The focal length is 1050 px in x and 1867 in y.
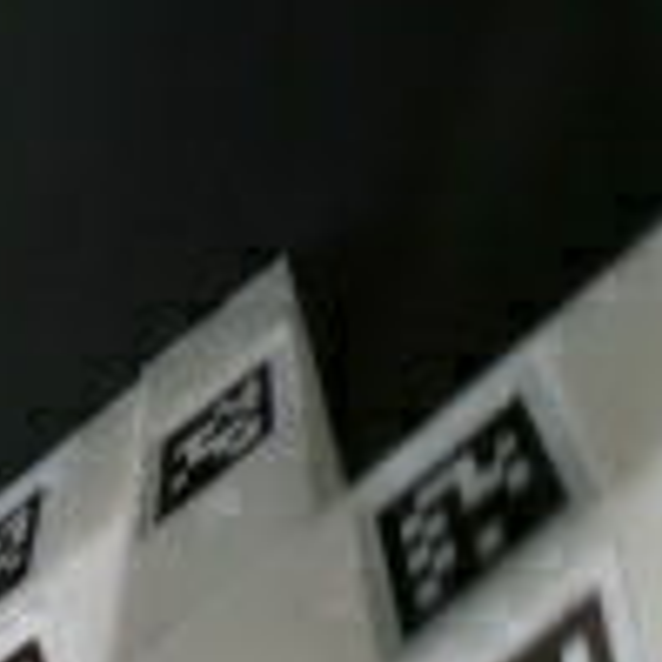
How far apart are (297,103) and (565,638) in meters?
0.103

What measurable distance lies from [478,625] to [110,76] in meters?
0.111

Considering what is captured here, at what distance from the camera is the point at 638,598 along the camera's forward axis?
0.109 m

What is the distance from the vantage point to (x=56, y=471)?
19.7 cm

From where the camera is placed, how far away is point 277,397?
0.549 feet

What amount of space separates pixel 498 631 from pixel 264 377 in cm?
7.3

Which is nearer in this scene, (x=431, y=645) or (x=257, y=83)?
(x=431, y=645)

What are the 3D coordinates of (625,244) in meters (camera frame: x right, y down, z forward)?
(0.059, -0.010, 0.209)

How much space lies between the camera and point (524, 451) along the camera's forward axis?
0.399 ft

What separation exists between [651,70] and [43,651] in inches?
5.01

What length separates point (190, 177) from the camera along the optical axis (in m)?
0.198

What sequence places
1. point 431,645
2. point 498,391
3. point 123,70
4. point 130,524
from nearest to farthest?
point 431,645, point 498,391, point 130,524, point 123,70

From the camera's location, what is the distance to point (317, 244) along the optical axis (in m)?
0.203

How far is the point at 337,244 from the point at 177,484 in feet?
0.166

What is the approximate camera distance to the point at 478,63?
20.0cm

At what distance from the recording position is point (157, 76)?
194 mm

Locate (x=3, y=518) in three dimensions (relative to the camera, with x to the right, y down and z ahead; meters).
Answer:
(-0.060, 0.019, 0.197)

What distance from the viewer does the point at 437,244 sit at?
20.5cm

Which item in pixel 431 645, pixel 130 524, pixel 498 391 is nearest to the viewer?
pixel 431 645

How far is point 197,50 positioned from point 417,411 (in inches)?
2.32

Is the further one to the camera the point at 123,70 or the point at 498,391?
the point at 123,70

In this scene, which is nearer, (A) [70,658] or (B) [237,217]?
(A) [70,658]

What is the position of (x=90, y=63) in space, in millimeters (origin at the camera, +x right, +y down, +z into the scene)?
(-44, -27, 193)
